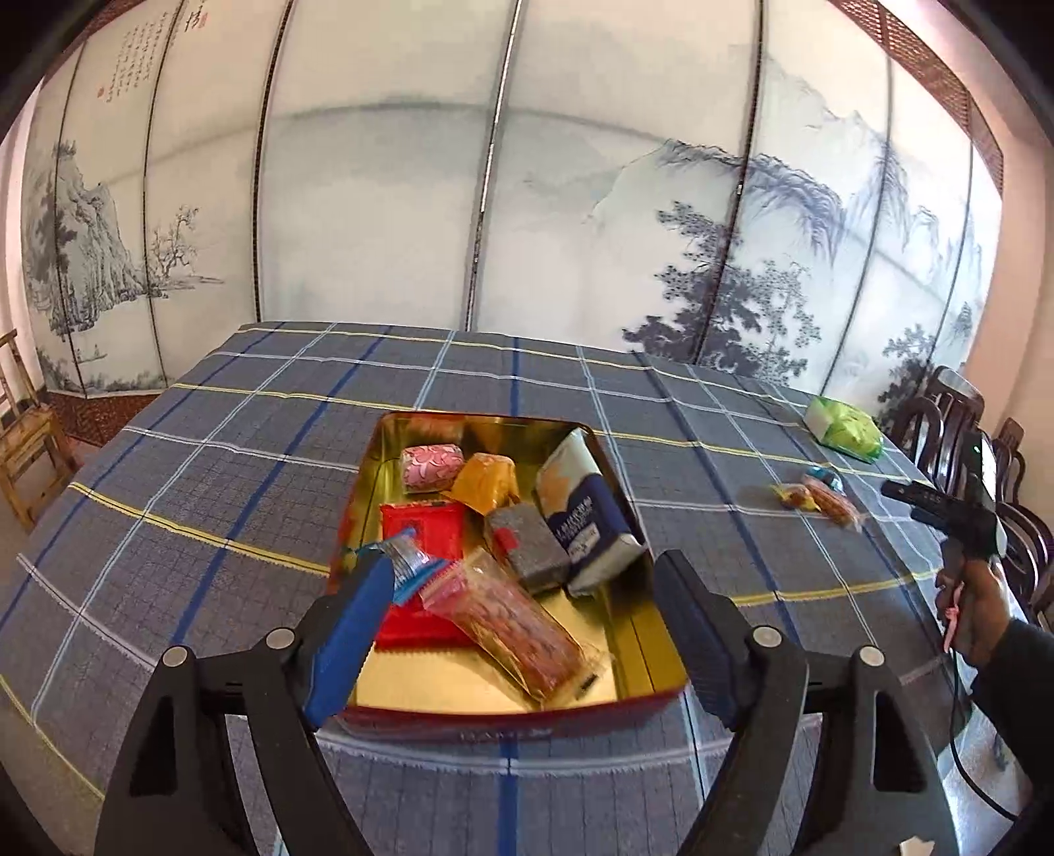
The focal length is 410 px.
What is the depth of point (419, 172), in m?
0.622
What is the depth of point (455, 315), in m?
0.791
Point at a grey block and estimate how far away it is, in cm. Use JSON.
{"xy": [531, 542], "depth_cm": 25.5}
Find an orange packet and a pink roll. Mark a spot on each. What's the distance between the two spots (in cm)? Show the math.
Orange packet: at (488, 480), depth ≈ 28.2 cm
Pink roll: at (431, 465), depth ≈ 30.9 cm
Difference across the image ≈ 4.8 cm
Depth difference = 30.9 - 28.2 = 2.7 cm
Distance = sqrt(difference across the image^2 + depth difference^2) = sqrt(4.8^2 + 2.7^2) = 5.5 cm
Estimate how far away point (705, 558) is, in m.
0.299
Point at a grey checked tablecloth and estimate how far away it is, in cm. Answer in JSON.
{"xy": [197, 475], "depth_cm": 27.9}
